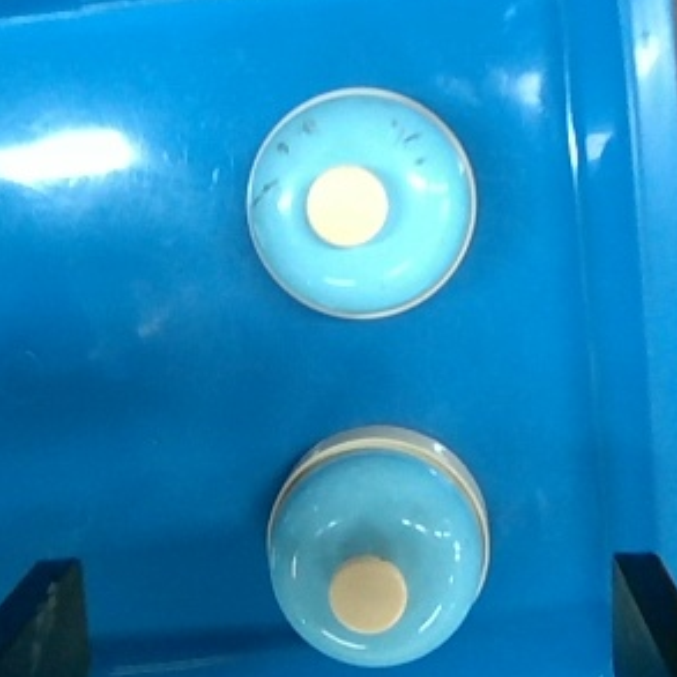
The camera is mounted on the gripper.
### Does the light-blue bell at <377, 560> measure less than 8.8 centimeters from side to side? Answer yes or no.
yes

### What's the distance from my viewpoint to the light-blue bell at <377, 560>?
225 millimeters

